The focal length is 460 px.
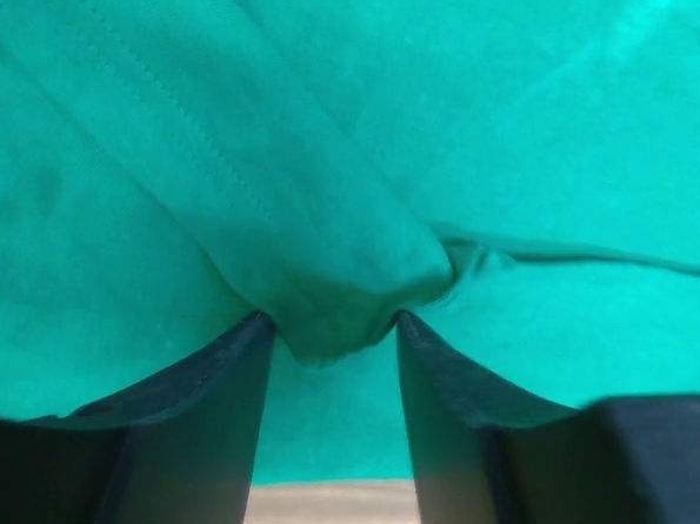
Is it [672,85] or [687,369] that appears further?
[687,369]

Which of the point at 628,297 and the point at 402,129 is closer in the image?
the point at 402,129

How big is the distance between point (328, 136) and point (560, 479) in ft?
0.377

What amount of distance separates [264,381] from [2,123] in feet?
0.316

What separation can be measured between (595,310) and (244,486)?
0.546 ft

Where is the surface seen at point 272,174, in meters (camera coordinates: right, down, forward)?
(-0.023, -0.026, 0.137)

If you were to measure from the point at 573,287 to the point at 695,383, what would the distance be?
113 millimetres

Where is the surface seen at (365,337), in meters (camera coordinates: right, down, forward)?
(0.005, 0.027, 0.161)

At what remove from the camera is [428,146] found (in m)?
0.148

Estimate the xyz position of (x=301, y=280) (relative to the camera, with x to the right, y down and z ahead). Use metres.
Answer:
(-0.015, 0.006, 0.148)

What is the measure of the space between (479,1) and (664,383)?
0.209 meters

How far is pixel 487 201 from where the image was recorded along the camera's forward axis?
0.525 ft

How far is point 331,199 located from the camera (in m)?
0.143

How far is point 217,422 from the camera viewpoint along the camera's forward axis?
8.8cm

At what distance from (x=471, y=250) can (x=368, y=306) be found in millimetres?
41

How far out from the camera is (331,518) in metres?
0.198

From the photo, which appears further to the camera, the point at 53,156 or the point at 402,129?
the point at 402,129

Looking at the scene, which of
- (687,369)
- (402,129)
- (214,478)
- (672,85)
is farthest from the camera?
(687,369)

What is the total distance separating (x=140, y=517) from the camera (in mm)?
62

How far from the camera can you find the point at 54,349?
140mm

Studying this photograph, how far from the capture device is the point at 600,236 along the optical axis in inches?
7.05

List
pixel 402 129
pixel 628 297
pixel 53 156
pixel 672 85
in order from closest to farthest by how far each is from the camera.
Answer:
pixel 53 156
pixel 402 129
pixel 672 85
pixel 628 297

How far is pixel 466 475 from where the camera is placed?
0.197 feet
